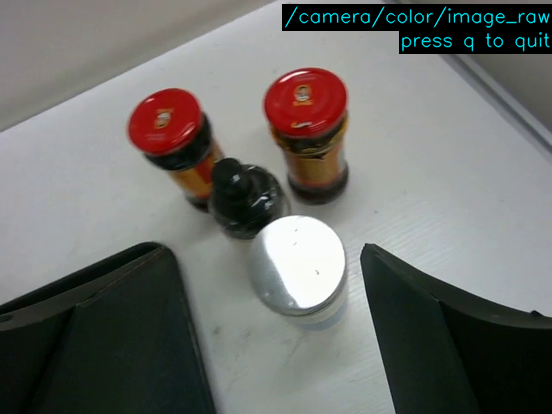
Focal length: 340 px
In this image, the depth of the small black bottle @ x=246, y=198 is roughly 0.241 m.
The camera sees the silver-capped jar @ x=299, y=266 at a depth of 0.193 m.
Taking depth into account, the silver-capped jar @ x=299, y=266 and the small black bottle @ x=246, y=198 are 0.072 m apart.
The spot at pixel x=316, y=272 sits 0.190 m from the camera.
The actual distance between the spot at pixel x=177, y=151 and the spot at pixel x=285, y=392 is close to 0.229 m.
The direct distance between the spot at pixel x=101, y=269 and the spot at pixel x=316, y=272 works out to 0.278 m.
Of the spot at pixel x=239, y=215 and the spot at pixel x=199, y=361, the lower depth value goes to the spot at pixel x=239, y=215.
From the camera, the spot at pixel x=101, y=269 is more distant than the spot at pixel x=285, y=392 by 0.066 m.
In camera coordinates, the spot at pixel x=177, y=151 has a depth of 0.276 m.
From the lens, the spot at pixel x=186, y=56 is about 0.518 m away.
